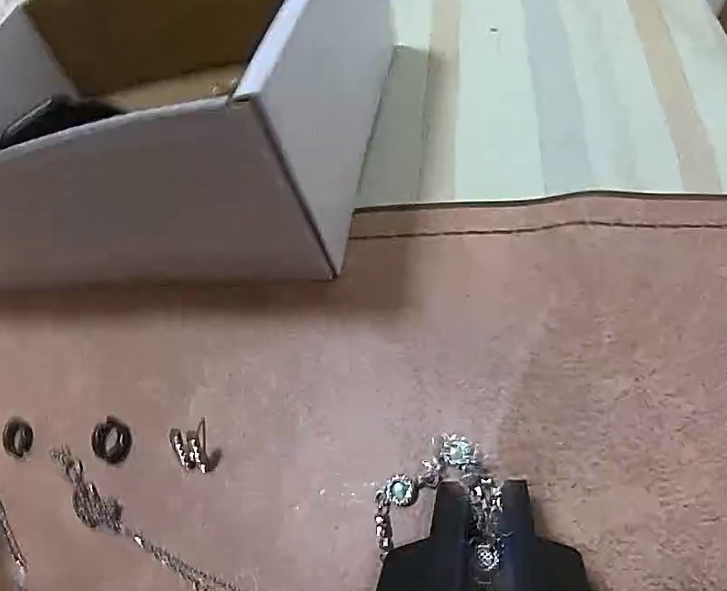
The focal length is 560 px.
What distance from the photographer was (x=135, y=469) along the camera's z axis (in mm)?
149

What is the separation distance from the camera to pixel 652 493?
4.42 inches

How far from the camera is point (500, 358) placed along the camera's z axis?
13.9 cm

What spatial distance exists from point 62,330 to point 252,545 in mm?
110

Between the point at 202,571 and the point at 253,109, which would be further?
the point at 202,571

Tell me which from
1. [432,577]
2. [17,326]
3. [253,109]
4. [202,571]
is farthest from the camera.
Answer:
[17,326]

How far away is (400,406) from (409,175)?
77mm

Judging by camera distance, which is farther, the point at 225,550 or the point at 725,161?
the point at 725,161

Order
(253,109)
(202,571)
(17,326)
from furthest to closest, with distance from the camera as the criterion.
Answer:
(17,326), (202,571), (253,109)

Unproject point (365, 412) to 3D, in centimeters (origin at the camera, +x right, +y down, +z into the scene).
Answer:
(0.0, 3.0, 14.1)

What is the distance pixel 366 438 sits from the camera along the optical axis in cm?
13.7

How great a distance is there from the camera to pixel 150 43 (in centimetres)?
22.9

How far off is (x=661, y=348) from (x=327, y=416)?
89 mm

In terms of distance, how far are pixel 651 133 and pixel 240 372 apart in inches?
5.93

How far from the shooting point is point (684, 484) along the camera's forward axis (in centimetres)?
11.1

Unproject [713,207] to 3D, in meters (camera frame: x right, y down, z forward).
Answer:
(0.105, -0.030, 0.145)

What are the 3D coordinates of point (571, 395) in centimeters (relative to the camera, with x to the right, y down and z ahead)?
(5.1, 2.5, 12.9)

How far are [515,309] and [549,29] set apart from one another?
0.432ft

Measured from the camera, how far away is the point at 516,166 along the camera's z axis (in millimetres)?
169

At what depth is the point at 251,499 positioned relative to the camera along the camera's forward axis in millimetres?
136

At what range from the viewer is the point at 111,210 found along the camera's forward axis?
145 mm

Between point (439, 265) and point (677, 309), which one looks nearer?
point (677, 309)

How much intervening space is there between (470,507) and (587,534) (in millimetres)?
29
